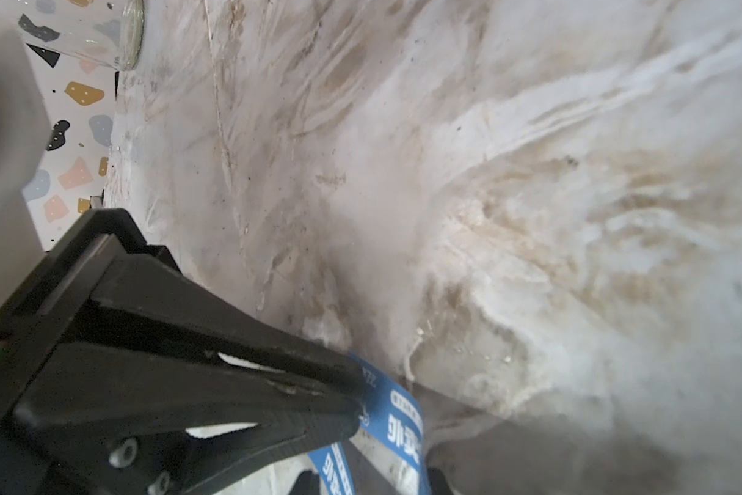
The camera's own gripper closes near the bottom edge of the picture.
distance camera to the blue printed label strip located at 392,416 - 0.116 m
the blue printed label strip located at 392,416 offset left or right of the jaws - Right by 0.006 m
